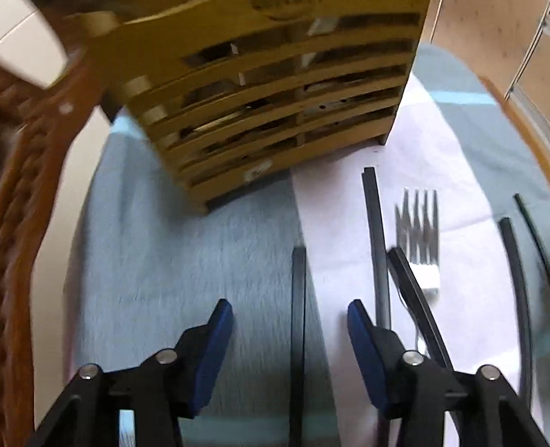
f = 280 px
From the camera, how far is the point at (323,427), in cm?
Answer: 11.0
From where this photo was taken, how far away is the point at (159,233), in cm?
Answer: 17.2
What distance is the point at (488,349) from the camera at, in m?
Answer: 0.111
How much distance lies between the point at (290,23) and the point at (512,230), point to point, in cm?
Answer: 18.4
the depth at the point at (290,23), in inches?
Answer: 3.1
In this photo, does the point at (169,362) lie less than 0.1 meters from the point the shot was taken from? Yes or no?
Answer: yes
